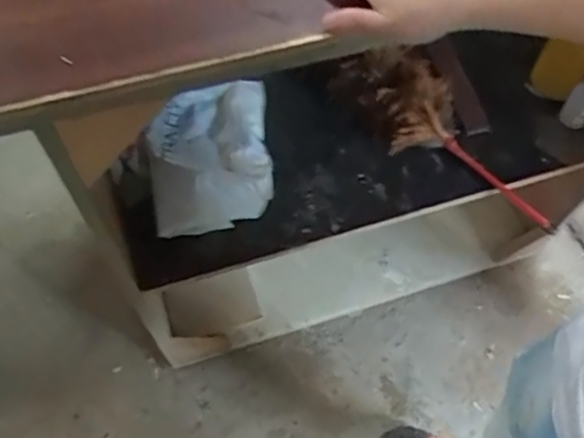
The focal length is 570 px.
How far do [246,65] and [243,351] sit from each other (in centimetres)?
84.4

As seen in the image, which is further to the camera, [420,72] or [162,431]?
[162,431]

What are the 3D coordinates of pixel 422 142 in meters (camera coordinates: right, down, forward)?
(0.225, -0.131, 0.982)

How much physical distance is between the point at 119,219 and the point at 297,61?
0.461 metres

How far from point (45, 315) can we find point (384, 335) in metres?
0.785

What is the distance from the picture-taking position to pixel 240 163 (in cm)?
91.6

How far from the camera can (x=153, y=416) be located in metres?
1.204

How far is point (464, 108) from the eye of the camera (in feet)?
3.283

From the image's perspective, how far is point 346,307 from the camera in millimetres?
1293

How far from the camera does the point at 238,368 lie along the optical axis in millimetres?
1218

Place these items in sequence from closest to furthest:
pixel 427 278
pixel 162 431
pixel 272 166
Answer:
pixel 272 166, pixel 162 431, pixel 427 278

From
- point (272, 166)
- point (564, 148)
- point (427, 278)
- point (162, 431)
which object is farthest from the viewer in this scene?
point (427, 278)

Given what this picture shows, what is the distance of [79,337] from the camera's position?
1341 mm

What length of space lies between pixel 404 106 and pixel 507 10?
0.462m

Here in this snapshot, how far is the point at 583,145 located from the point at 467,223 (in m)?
0.399

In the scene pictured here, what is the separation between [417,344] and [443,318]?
0.298 ft

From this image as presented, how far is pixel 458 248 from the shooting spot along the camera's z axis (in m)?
1.357

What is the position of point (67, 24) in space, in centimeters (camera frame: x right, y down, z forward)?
(-19.2, -16.6, 48.5)

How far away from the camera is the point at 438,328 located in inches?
51.44

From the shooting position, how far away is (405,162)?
3.190 feet

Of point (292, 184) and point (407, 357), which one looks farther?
point (407, 357)

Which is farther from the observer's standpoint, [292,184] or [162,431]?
[162,431]

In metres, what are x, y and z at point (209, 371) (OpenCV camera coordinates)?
(-0.175, 0.322, 1.200)
